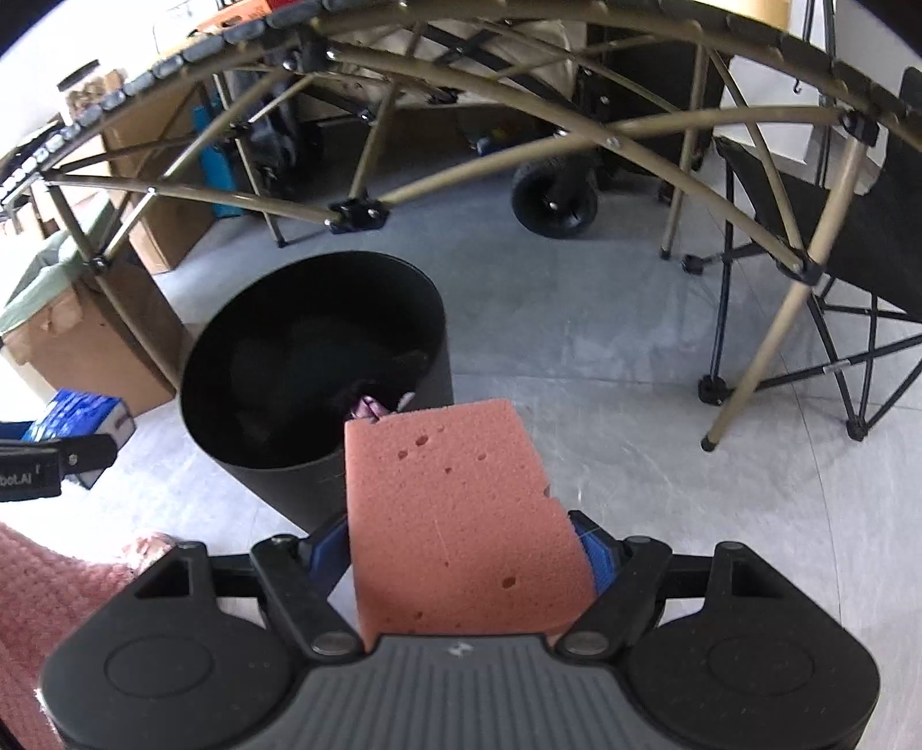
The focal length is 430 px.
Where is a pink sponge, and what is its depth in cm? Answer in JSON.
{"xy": [456, 514], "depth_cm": 12.1}
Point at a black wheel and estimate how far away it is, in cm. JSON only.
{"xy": [554, 197], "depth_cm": 68.9}
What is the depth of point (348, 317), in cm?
40.9
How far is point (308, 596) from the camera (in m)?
0.07
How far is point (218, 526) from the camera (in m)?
0.51
